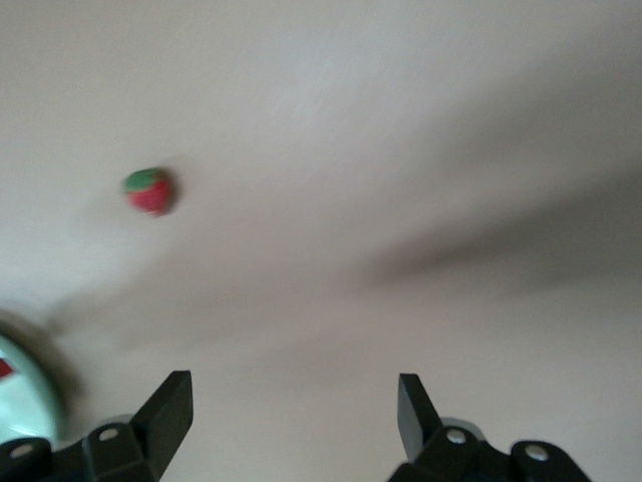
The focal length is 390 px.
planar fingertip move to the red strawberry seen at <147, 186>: 12 centimetres left and 9 centimetres up
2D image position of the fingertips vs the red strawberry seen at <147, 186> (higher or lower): lower
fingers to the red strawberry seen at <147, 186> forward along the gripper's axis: 13 centimetres
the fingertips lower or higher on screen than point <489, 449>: higher
